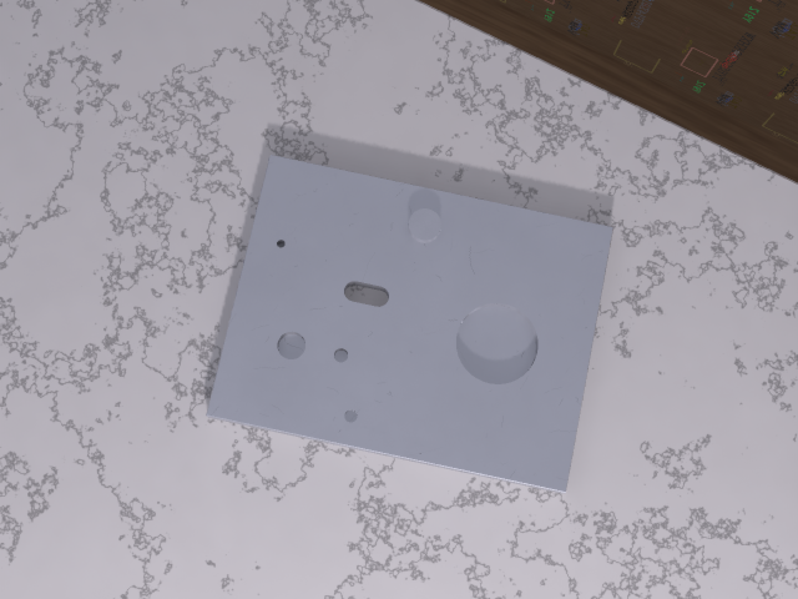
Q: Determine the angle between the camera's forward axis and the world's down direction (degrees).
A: 12
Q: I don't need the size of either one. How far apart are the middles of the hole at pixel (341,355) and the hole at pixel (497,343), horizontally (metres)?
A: 0.09
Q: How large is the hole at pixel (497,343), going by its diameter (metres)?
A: 0.05
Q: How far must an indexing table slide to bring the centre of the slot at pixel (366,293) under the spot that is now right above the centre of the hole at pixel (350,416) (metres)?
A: 0.07
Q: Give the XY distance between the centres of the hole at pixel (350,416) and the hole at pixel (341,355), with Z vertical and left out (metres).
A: 0.03
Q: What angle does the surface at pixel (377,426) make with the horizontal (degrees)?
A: 0
